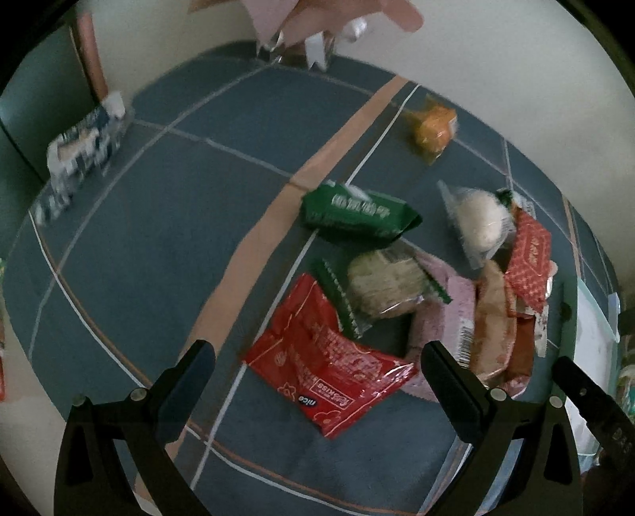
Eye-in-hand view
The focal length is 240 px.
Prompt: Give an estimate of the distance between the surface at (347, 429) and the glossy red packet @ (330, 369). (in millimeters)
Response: 58

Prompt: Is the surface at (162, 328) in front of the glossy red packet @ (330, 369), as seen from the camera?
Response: no

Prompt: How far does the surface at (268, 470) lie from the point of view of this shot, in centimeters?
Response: 12.1

